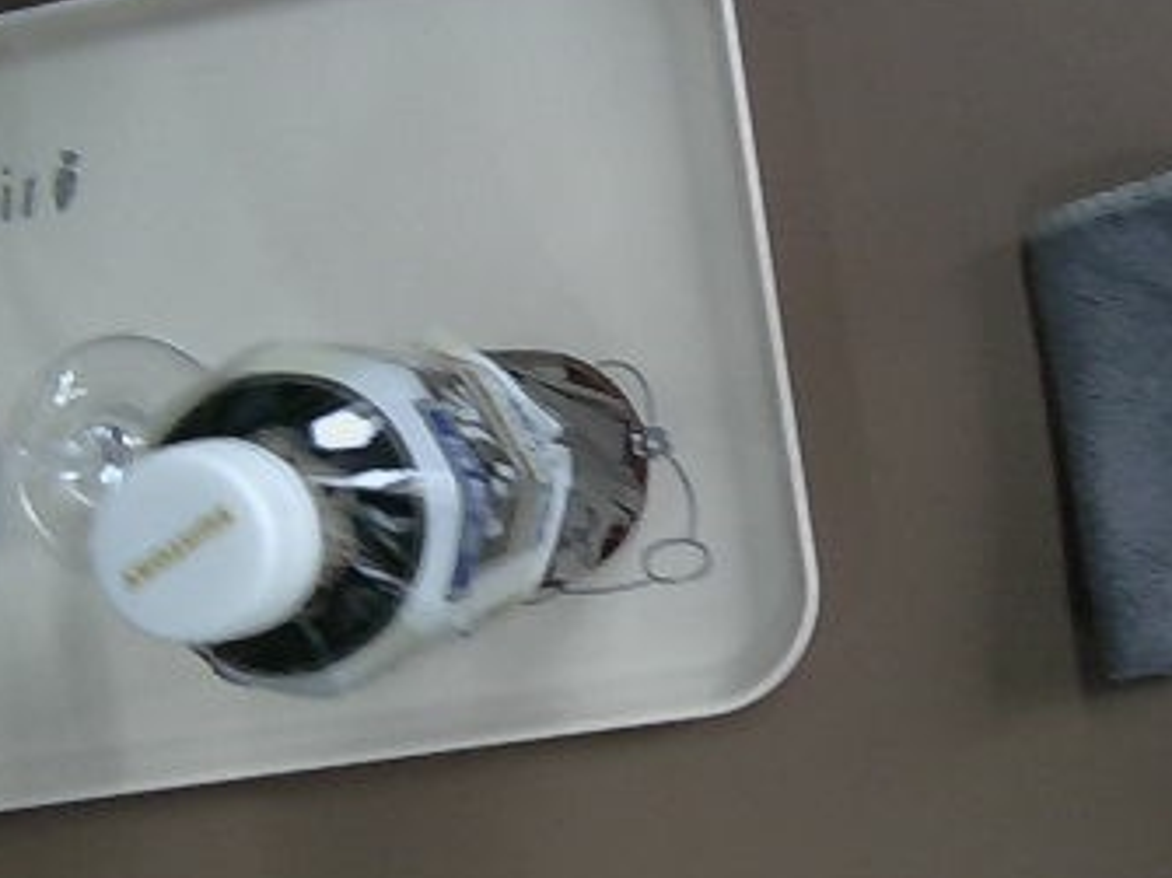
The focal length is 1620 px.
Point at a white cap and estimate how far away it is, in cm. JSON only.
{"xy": [239, 582], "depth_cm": 27.5}
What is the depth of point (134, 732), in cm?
46.3
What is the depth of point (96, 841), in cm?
46.9
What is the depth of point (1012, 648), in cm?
42.3
